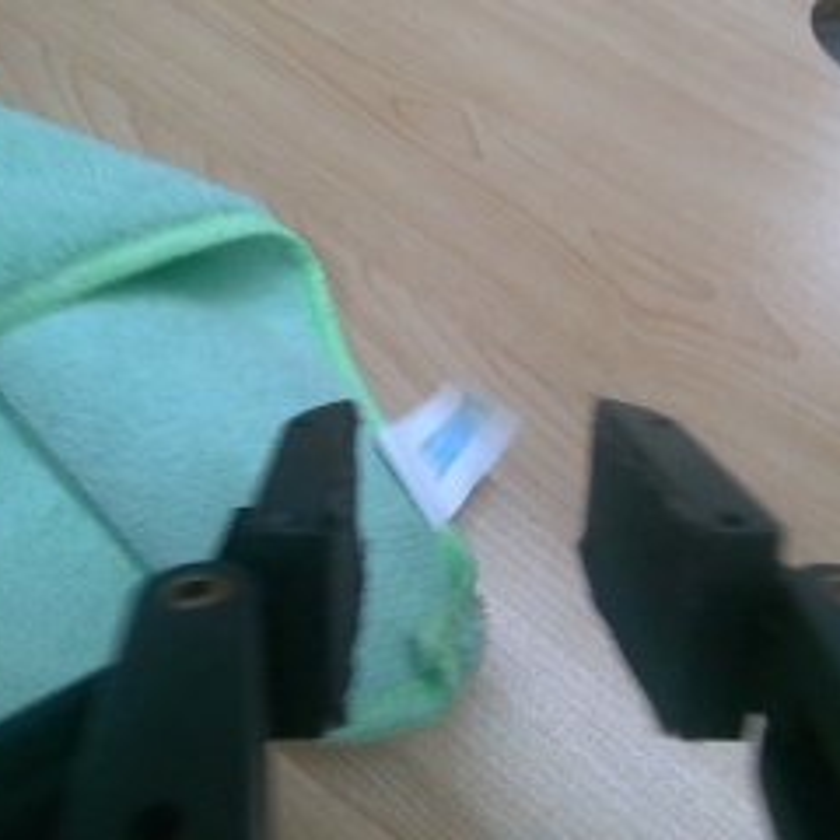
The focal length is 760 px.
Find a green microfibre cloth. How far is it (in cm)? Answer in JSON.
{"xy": [5, 341], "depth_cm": 15.5}
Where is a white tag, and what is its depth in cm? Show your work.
Location: (442, 446)
Edge pixels: (414, 410), (481, 477)
Size in the image = sqrt((481 - 414)^2 + (477 - 410)^2) = 95 px
Physical size ≈ 2.2 cm
Depth = focal length * physical size / size in the image = 760 * 2.2 / 95 = 17.6 cm
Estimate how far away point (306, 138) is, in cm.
21.1
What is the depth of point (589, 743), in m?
0.152
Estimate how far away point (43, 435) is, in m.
0.159
